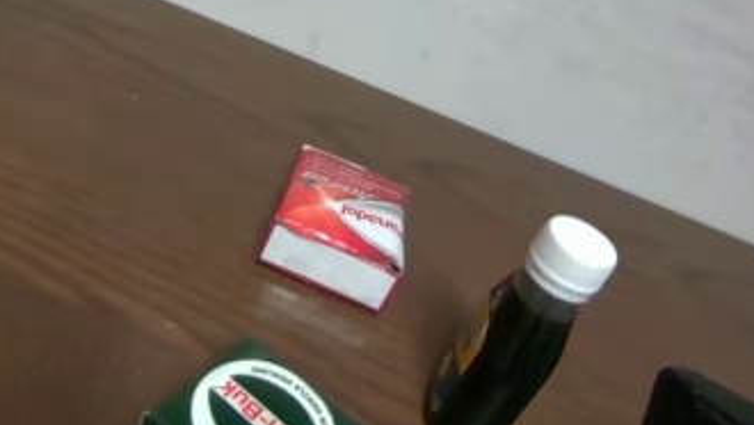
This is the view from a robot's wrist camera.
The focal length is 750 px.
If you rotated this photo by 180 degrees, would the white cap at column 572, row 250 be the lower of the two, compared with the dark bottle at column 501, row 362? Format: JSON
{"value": "yes"}
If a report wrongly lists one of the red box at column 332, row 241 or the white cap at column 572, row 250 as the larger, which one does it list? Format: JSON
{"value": "the white cap"}
